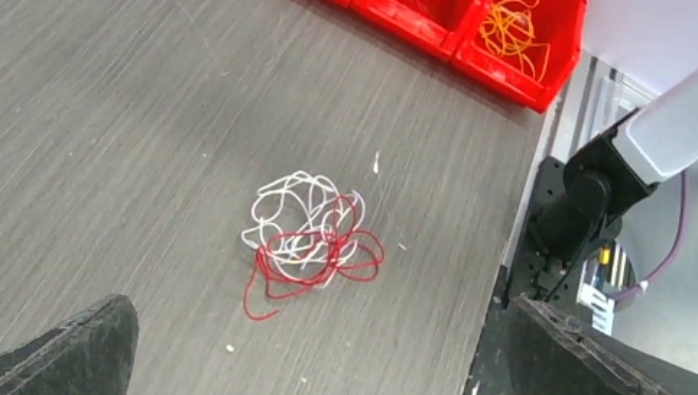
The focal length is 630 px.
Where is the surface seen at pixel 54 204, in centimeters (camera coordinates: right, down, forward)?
(-22.9, 0.6, 47.9)

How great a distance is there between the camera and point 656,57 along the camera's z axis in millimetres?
796

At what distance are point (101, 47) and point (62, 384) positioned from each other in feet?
1.720

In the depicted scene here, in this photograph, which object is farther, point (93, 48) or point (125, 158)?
point (93, 48)

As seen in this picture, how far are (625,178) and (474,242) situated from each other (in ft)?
0.494

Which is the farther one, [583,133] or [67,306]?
[583,133]

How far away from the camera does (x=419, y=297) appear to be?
55.4cm

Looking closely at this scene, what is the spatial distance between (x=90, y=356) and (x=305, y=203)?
447 millimetres

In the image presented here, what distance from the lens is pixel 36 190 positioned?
0.480 m

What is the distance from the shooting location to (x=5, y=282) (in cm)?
43.9

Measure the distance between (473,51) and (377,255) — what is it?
26.1 centimetres

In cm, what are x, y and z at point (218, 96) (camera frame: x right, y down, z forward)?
(-12.1, -9.4, 58.5)

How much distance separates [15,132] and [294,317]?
0.269 m

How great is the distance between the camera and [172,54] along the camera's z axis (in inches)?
23.26

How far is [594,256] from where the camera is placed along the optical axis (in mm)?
652

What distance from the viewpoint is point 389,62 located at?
0.687 meters

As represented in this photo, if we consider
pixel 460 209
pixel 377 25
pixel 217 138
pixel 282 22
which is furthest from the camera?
pixel 377 25

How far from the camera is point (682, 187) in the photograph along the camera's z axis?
754 millimetres

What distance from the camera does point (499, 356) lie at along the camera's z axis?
55.2 cm

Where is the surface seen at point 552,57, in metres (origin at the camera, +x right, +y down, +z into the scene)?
(0.230, -0.158, 0.718)

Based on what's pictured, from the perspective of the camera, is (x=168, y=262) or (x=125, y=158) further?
(x=125, y=158)

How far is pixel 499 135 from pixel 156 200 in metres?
0.376

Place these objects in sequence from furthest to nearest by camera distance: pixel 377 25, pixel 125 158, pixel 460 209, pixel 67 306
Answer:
pixel 377 25, pixel 460 209, pixel 125 158, pixel 67 306
